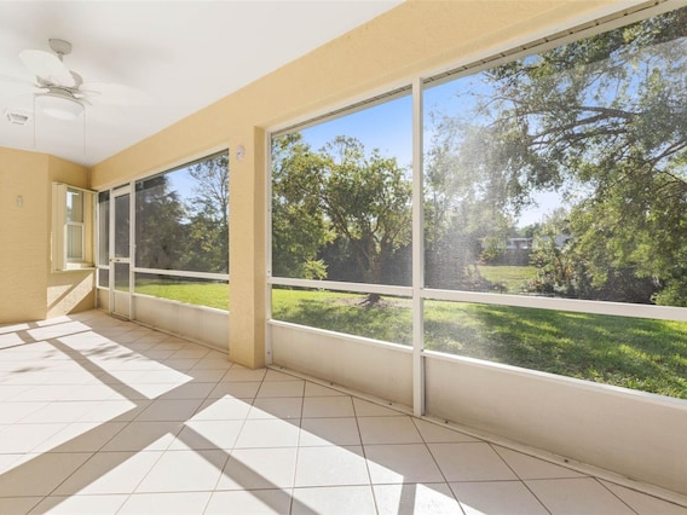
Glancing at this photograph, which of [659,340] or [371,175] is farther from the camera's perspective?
[371,175]

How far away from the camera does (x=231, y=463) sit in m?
1.78

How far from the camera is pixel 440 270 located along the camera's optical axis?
228cm

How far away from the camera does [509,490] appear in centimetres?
161

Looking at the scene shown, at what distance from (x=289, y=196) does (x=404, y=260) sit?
4.39 ft

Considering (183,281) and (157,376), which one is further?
(183,281)

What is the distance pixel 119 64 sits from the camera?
274 centimetres

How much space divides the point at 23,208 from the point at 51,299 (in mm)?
1431

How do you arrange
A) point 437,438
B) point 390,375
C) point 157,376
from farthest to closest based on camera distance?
1. point 157,376
2. point 390,375
3. point 437,438

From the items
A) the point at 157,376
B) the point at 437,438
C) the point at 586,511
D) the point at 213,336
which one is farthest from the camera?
the point at 213,336

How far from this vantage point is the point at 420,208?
2333 mm

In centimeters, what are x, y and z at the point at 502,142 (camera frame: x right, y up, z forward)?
(95, 69, 207)

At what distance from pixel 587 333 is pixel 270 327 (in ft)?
8.03

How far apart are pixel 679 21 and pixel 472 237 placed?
1.33 meters

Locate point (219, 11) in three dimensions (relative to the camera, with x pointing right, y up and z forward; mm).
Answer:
(-796, 1576, 2157)

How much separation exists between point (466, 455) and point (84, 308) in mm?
6566

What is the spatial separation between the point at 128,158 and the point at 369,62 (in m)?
4.17

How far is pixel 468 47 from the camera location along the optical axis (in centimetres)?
201

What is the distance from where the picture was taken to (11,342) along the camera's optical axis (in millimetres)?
3908

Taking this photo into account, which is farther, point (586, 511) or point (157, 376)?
point (157, 376)

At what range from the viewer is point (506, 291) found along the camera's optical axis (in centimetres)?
205

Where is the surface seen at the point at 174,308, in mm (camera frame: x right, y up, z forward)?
(-2233, -678, 4432)

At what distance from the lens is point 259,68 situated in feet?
9.32
